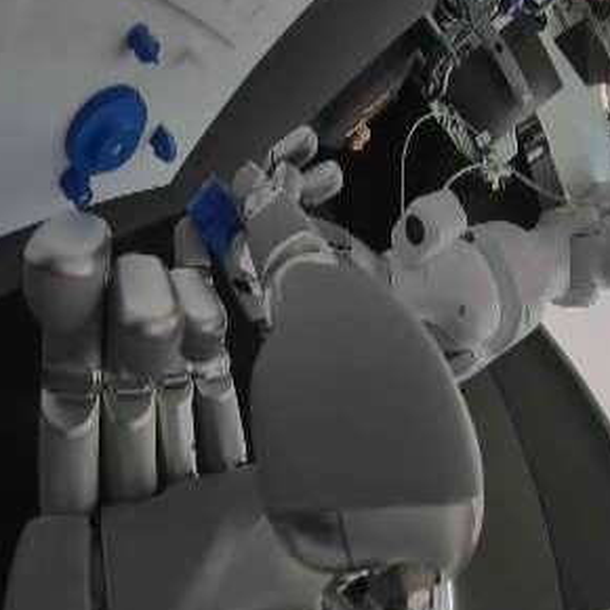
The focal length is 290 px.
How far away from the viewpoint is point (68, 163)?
13.8 cm

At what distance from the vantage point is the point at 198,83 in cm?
19.5

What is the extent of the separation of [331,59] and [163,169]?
11.74 inches

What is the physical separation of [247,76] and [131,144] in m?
0.16

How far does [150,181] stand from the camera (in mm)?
266

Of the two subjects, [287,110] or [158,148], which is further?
[287,110]

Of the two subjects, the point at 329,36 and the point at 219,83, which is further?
the point at 329,36

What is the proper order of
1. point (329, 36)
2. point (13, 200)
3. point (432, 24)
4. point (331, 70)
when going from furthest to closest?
point (432, 24), point (331, 70), point (329, 36), point (13, 200)

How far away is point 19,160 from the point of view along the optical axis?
0.323 feet

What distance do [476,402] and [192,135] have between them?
6.992 ft

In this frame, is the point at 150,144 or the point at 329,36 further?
the point at 329,36

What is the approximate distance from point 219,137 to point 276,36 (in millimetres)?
149

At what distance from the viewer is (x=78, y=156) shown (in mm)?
130

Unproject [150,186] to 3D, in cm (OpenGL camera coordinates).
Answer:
(-16.9, 10.9, -27.3)

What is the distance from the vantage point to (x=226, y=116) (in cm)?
30.2

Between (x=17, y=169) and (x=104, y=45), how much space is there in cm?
8.0

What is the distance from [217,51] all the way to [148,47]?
8.6 cm

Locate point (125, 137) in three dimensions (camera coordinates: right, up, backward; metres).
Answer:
(-0.113, 0.089, -0.146)

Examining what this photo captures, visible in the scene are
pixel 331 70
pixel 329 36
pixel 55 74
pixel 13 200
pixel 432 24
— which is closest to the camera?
pixel 55 74

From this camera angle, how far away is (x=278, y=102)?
0.39 meters

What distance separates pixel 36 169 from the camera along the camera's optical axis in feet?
0.38

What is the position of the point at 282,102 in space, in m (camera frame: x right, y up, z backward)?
(-0.025, 0.252, -0.398)

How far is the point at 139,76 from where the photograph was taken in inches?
5.42
